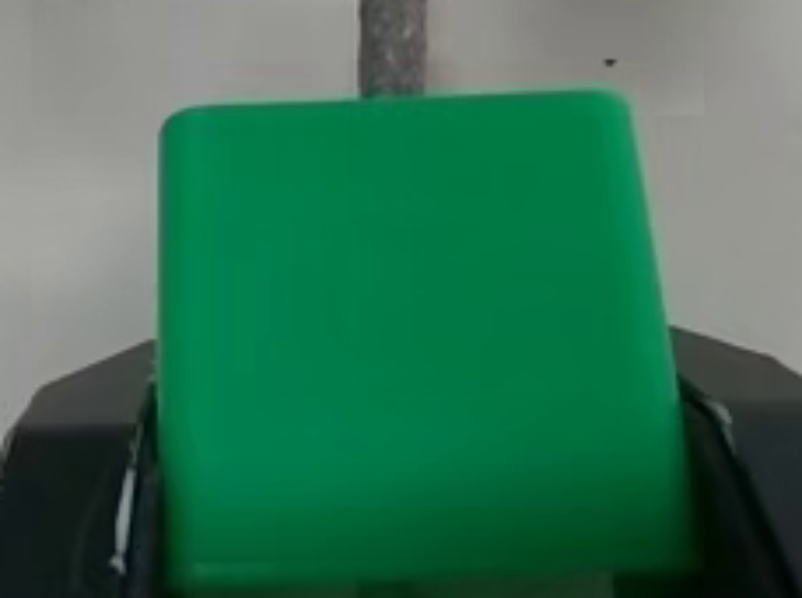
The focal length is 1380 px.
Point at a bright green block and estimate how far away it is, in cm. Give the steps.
Pixel: (415, 326)
Edge pixels: (158, 387), (672, 363)
Span in pixels = √((672 − 158)² + (387 − 363)²) = 515 px
Actual span ≈ 2.8 cm
Distance = focal length × actual span ÷ span in pixels = 1380 × 2.8 ÷ 515 = 7.5 cm
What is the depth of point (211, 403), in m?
0.074
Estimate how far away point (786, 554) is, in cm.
6.4
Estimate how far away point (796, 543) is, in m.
0.064
